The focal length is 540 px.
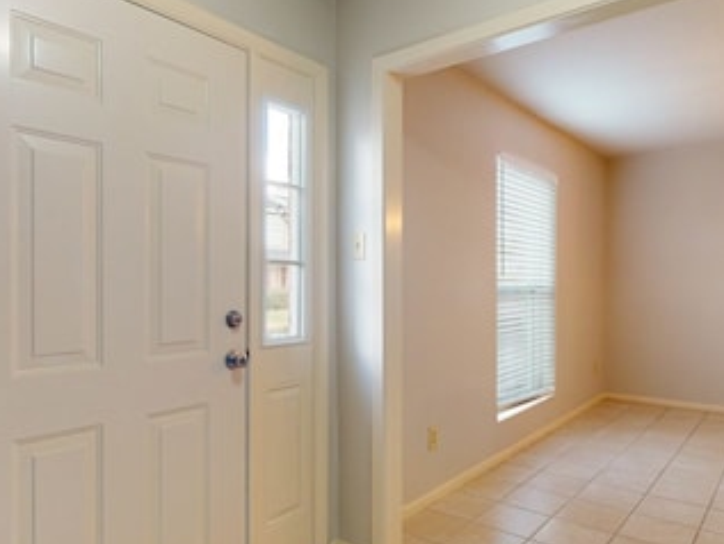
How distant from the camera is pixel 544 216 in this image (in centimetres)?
454

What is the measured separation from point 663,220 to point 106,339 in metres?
5.38

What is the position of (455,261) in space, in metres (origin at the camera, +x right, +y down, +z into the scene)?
(0.58, -0.06, 3.33)

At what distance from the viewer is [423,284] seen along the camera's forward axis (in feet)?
10.1

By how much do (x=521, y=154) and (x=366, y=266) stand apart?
91.0 inches

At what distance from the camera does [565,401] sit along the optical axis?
4762 mm

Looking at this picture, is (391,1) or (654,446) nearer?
(391,1)

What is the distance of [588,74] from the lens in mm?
3355

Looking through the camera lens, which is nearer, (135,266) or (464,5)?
(135,266)

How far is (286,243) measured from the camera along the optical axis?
2.24 meters

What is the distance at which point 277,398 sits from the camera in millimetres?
2172

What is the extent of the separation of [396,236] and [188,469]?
3.94ft

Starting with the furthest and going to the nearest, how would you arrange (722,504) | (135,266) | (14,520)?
(722,504) → (135,266) → (14,520)

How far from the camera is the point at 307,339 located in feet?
7.51

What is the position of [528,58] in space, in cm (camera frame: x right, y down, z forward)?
(95, -121, 311)

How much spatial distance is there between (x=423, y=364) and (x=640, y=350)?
11.6 feet

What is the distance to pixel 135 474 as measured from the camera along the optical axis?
1.71 m

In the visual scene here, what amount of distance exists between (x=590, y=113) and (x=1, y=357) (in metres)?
4.09

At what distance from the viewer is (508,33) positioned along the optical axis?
1.95 meters

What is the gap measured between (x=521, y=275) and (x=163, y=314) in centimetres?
305

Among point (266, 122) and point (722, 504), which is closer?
point (266, 122)

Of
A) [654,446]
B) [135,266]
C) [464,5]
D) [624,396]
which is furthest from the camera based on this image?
[624,396]

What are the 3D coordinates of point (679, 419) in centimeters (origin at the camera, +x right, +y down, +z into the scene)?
(287, 133, 481)
